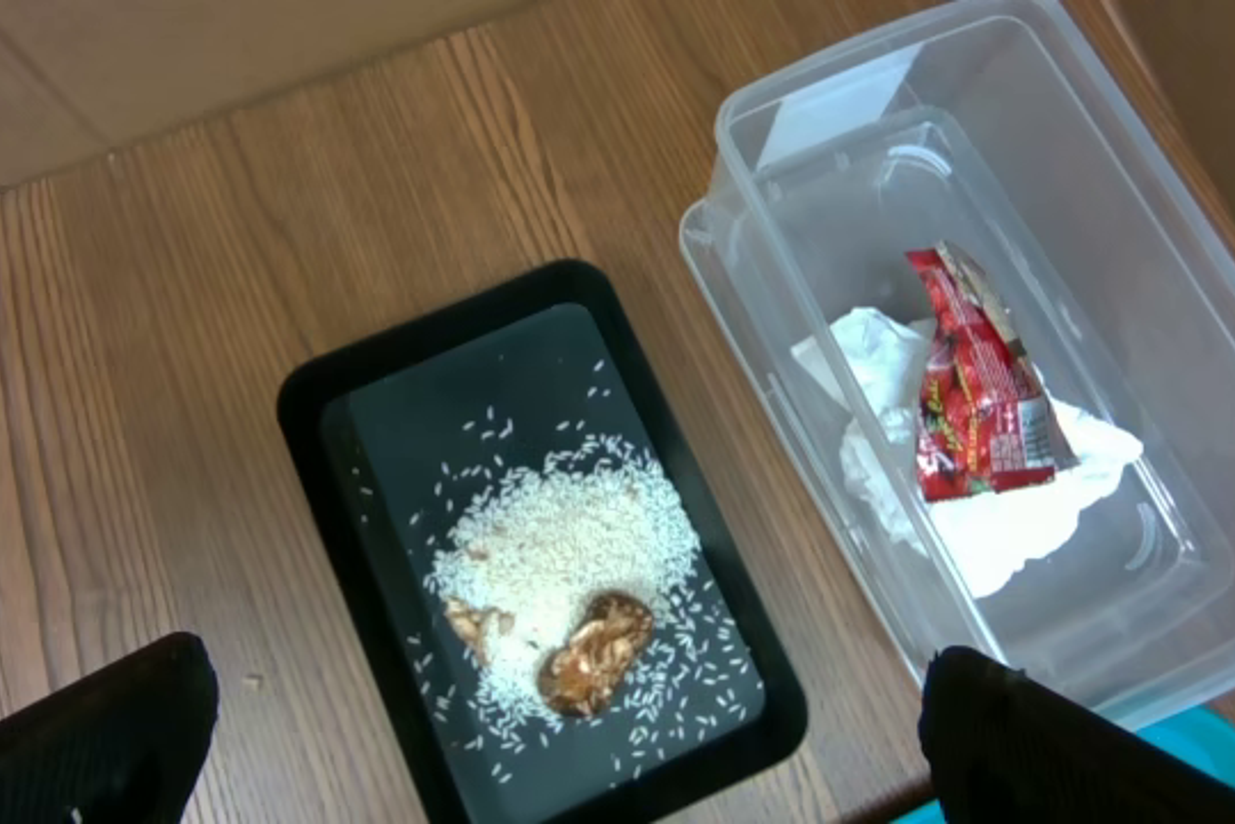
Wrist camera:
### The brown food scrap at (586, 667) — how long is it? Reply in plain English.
The real-world length of the brown food scrap at (586, 667) comes to approximately 6.8 cm.

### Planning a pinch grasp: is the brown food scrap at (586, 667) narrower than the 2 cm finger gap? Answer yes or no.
No

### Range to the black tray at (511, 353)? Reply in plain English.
From the viewpoint of this photo, the black tray at (511, 353) is 42.3 cm away.

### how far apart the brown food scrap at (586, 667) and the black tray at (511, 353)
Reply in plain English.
As the crow flies, the brown food scrap at (586, 667) to the black tray at (511, 353) is 17.4 cm.

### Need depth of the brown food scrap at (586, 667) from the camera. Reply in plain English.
In camera coordinates, the brown food scrap at (586, 667) has a depth of 38.1 cm.

